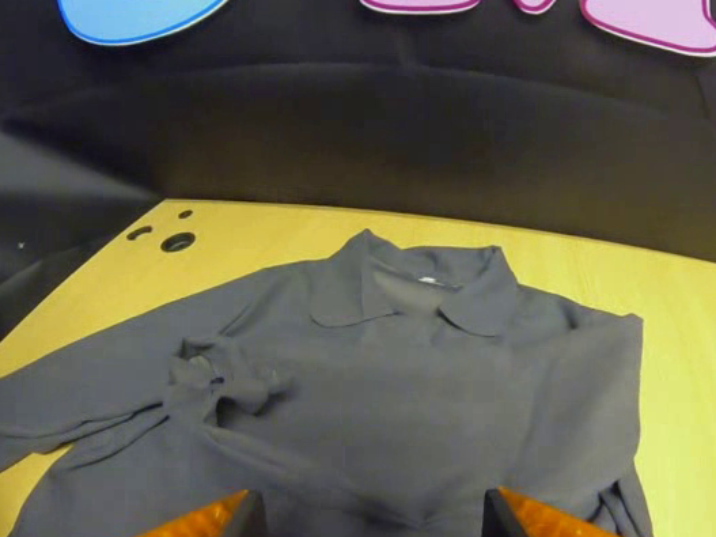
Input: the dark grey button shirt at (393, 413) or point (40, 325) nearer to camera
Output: Of the dark grey button shirt at (393, 413) and point (40, 325), the lower depth value goes to the dark grey button shirt at (393, 413).
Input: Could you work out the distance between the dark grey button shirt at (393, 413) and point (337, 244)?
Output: The distance separating the dark grey button shirt at (393, 413) and point (337, 244) is roughly 31.0 cm.
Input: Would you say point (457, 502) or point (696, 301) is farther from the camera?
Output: Between point (457, 502) and point (696, 301), the more distant from the lens is point (696, 301).
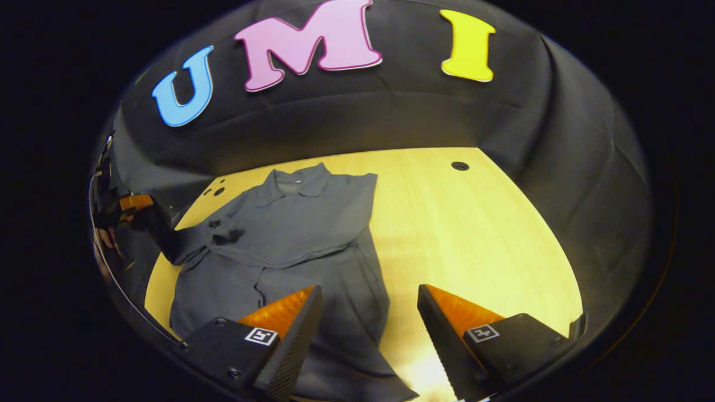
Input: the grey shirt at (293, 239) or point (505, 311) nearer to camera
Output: Of the grey shirt at (293, 239) and point (505, 311), the lower depth value goes to point (505, 311).
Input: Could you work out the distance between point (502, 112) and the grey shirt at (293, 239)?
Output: The distance separating point (502, 112) and the grey shirt at (293, 239) is roughly 72.8 cm.
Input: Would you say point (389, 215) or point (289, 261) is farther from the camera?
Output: Between point (389, 215) and point (289, 261), the more distant from the lens is point (389, 215).
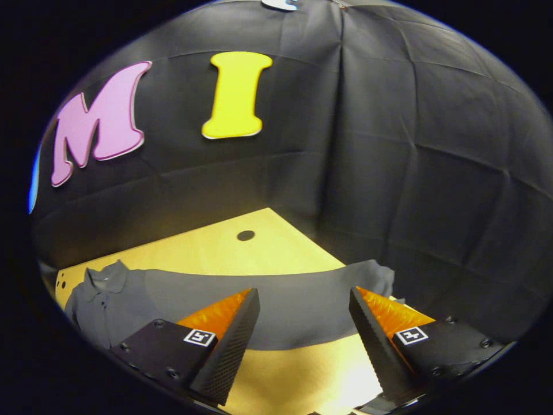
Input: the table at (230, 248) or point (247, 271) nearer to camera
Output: Of the table at (230, 248) and point (247, 271), the lower depth value goes to point (247, 271).
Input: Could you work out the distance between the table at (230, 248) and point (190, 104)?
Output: The distance separating the table at (230, 248) and point (190, 104) is roughly 44.2 cm.
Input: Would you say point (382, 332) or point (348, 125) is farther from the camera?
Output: Between point (382, 332) and point (348, 125), the more distant from the lens is point (348, 125).
